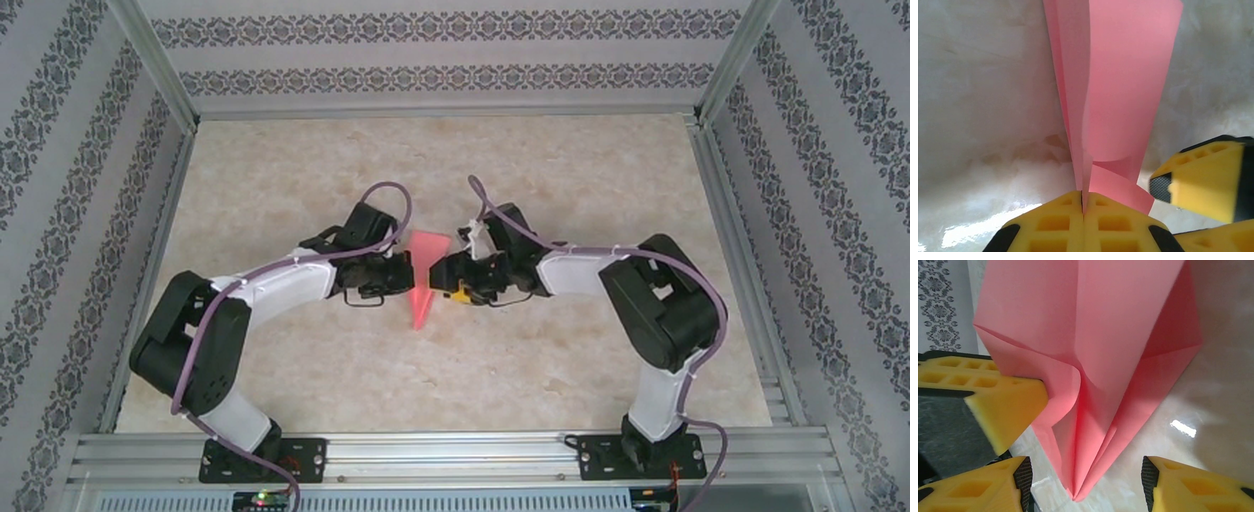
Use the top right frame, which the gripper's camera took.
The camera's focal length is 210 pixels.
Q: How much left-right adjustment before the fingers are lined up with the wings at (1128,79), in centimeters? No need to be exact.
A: Right by 3 cm.
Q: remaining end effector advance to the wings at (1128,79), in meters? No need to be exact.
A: 0.08 m.
